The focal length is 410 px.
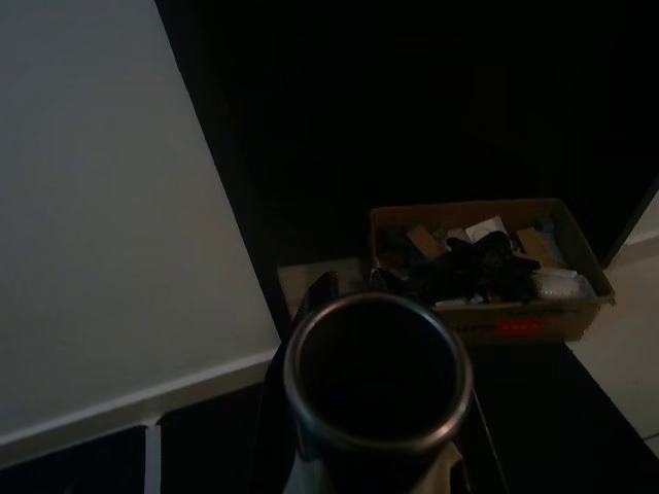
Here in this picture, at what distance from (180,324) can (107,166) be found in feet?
1.076

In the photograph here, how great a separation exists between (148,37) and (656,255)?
110.5cm

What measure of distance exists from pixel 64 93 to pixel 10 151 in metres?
0.099

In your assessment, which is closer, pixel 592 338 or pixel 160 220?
pixel 160 220

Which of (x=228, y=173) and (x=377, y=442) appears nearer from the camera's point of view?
(x=377, y=442)

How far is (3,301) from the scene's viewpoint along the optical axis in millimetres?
586

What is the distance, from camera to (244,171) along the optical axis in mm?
538

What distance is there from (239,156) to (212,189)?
61mm

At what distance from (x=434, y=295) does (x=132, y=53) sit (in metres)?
0.689

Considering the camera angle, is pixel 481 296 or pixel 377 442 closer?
pixel 377 442

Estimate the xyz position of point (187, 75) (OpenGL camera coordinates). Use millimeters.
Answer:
(-148, 181, -426)

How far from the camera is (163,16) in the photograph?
384mm

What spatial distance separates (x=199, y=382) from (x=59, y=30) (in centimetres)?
65.5

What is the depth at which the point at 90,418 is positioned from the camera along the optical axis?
0.827 metres

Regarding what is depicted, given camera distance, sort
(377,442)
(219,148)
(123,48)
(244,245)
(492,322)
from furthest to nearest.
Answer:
(492,322) > (244,245) > (219,148) > (123,48) > (377,442)

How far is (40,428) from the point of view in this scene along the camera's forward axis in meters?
0.816

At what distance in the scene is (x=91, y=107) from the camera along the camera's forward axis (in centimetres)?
43.4

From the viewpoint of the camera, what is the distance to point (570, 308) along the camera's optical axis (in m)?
0.774

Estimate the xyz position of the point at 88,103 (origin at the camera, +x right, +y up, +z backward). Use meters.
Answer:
(-0.255, 0.154, -0.430)

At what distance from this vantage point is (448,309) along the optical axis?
30.99 inches

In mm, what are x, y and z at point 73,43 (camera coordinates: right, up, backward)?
(-245, 197, -389)

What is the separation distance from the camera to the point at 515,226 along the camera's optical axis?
938 millimetres

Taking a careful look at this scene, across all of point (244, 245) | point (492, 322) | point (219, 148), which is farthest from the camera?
point (492, 322)
